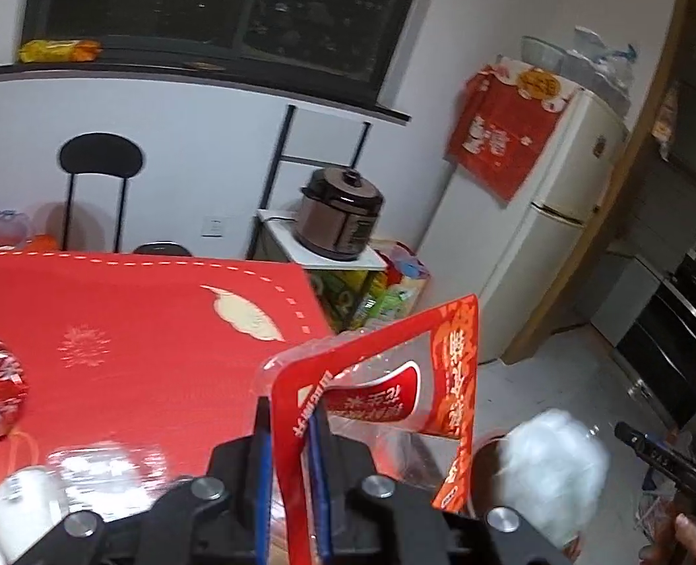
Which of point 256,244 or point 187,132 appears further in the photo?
point 256,244

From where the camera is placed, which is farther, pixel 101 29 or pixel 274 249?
pixel 274 249

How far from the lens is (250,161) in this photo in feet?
4.70

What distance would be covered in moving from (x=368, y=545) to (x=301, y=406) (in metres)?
0.05

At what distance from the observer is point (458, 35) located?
146.5cm

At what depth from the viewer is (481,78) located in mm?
1551

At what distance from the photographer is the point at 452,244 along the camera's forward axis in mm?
1775

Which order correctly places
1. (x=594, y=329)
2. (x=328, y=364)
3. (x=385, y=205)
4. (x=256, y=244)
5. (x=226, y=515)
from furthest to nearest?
(x=594, y=329) > (x=385, y=205) > (x=256, y=244) > (x=328, y=364) > (x=226, y=515)

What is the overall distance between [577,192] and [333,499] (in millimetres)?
1725

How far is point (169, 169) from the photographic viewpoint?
1289mm

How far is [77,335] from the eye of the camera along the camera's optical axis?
0.41 meters

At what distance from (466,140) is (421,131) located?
20.1 centimetres

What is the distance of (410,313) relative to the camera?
1.99 metres

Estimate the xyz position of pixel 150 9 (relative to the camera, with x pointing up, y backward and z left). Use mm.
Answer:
(921, -995, 601)

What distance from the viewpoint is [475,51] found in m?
1.56

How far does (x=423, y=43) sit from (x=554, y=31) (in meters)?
0.93

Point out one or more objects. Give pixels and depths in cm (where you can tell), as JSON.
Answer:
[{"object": "red tablecloth", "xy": [123, 323], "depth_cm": 46.2}, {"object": "clear wrapper", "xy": [103, 468]}, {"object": "bag", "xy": [552, 481]}]

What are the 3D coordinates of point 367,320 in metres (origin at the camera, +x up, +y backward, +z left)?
(-0.163, -1.748, -0.086)
